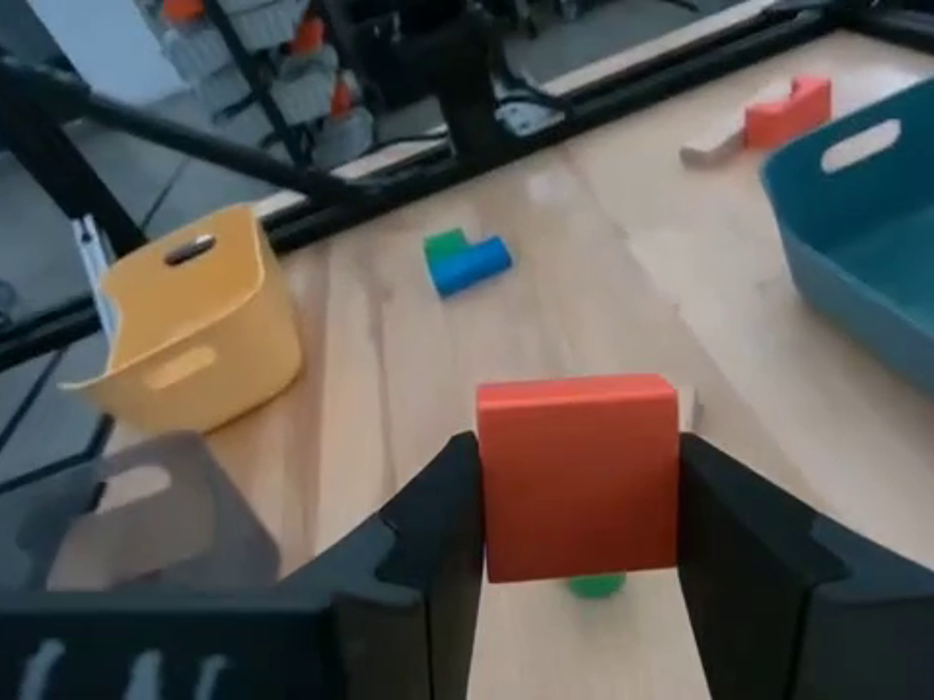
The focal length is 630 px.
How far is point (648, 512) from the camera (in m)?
0.093
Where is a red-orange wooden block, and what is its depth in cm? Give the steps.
Pixel: (781, 119)
Edges: (746, 132), (830, 90)
Apparent span = √((830 - 746)² + (132 - 90)²) = 94 px
Actual span ≈ 6.7 cm
Distance = focal length · actual span / apparent span = 630 · 6.7 / 94 = 44.9 cm
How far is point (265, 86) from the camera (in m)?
2.427
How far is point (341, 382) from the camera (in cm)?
43.2
